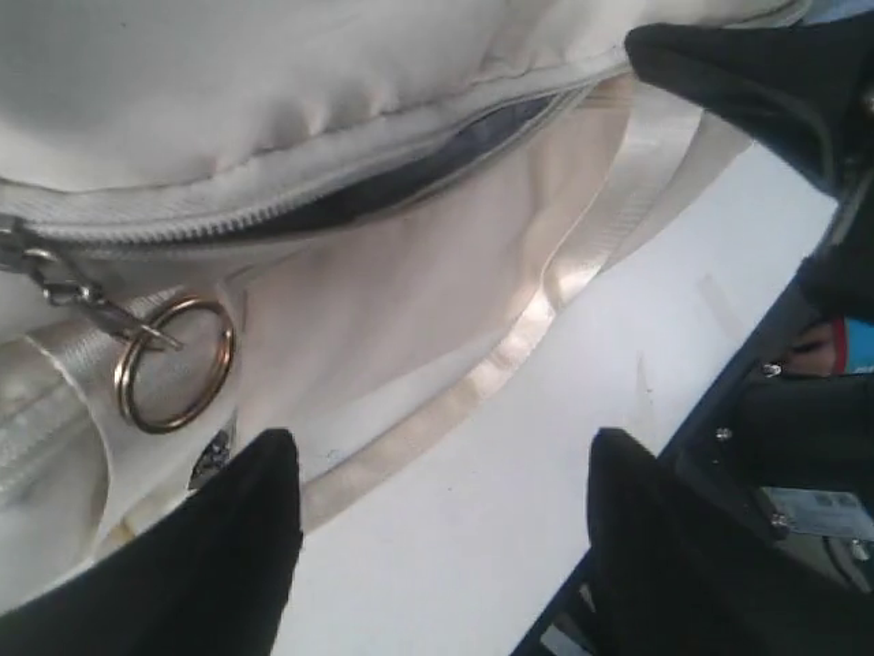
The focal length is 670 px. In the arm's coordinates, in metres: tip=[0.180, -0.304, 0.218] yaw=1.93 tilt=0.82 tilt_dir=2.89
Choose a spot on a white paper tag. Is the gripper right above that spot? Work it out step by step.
White paper tag: pixel (826, 513)
Spot straight below the gripper: (190, 485)
Gap right in the picture ~ 0.361 m
Gap up in the picture ~ -0.012 m
Picture right, in the arm's axes = (cos(yaw), sin(yaw)) = (cos(1.93), sin(1.93)) = (-0.352, 0.936)
Picture up, in the arm's axes = (-sin(yaw), cos(yaw)) = (-0.936, -0.352)
Move = gap right * picture right + gap up * picture up = 0.361 * (-0.352, 0.936) + (-0.012) * (-0.936, -0.352) = (-0.116, 0.342) m
Goal = tip + move = (0.180, -0.304) + (-0.116, 0.342) = (0.064, 0.038) m
Length of the move = sqrt((-0.116)**2 + 0.342**2) = 0.361 m
Lined up (within 0.02 m)? 0.361 >= 0.02, so no
